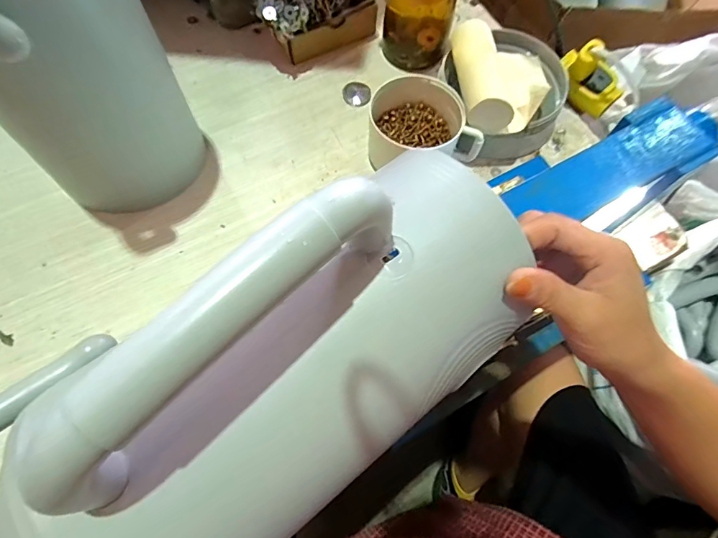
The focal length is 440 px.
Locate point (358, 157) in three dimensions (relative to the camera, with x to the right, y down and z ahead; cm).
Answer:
(0.0, -14.4, 56.5)

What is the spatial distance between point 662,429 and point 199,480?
311 millimetres

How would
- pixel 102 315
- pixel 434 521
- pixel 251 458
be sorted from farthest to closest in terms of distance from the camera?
pixel 434 521, pixel 102 315, pixel 251 458

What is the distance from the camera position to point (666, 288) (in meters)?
0.570

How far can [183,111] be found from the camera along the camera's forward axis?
1.657ft

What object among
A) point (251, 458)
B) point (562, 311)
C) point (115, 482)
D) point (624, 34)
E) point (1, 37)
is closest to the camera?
point (115, 482)

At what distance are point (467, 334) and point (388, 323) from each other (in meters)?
0.060

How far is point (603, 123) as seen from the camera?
1.954 feet

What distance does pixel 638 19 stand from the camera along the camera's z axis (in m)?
0.827

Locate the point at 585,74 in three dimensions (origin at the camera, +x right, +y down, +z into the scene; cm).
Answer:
(29.8, -25.6, 57.7)

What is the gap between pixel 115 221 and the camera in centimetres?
52.0

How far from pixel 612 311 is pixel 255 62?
1.883 feet

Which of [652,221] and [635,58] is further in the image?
[635,58]

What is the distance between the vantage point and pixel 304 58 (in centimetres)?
62.3

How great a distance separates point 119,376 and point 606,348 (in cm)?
25.5

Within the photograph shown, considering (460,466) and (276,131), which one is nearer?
(276,131)

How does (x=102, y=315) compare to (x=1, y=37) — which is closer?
(x=1, y=37)

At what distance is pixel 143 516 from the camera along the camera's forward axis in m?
0.191

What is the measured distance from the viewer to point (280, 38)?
22.22 inches

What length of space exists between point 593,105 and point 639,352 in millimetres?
442

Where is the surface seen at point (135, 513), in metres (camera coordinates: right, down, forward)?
(-0.096, 0.105, 0.189)

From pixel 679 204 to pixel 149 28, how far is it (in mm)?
736

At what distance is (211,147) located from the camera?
1.863ft
